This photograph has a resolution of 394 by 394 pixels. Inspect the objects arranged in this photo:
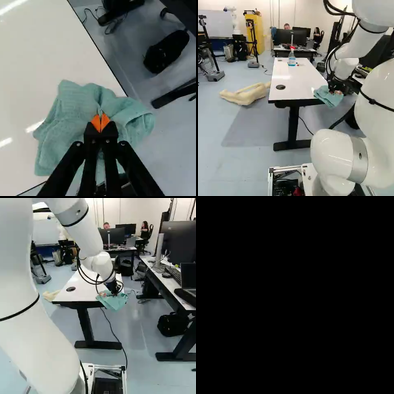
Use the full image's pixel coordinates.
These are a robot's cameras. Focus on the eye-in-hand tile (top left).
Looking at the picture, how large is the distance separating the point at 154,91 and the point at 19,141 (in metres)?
1.071

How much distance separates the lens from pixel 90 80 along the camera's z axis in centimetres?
23.0

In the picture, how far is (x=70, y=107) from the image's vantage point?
196 mm

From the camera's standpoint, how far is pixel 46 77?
0.240m

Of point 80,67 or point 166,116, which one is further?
point 166,116

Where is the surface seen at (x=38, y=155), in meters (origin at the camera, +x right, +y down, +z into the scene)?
(-0.113, 0.109, 0.184)

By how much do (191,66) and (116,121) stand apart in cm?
129.1

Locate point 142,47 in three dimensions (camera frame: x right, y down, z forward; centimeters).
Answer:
(48.2, -54.8, 107.8)

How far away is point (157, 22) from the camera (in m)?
1.121

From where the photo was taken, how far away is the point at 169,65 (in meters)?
1.012

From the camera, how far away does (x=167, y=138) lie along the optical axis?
0.872 metres

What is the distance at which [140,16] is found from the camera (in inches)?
45.53

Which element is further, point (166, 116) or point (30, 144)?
point (166, 116)

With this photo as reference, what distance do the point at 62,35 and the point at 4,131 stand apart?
0.268 m

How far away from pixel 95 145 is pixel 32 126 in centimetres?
16.8

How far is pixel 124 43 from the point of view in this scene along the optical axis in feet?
3.624

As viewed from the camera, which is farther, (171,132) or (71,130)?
(171,132)

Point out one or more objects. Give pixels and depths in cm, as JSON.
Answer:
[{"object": "towel", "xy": [73, 107], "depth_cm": 19.4}]
